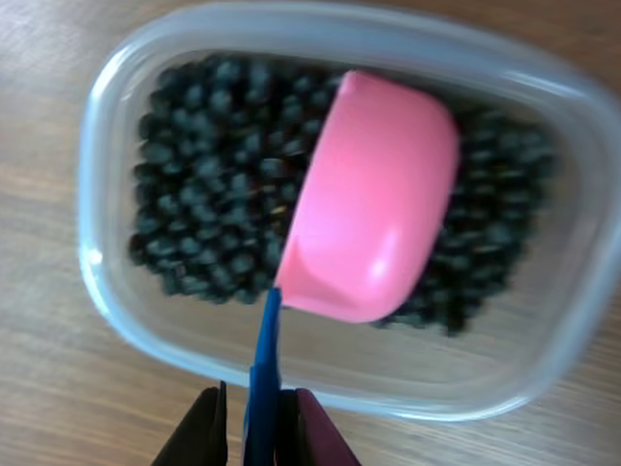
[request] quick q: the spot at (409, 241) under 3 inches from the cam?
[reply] no
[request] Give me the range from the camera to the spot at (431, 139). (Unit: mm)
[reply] 149 millimetres
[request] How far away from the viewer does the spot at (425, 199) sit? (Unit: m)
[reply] 0.149 metres
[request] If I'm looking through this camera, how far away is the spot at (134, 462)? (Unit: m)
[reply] 0.276 metres
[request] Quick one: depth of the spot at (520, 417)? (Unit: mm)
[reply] 249 millimetres
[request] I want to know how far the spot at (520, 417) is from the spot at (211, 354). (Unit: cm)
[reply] 16.3 centimetres
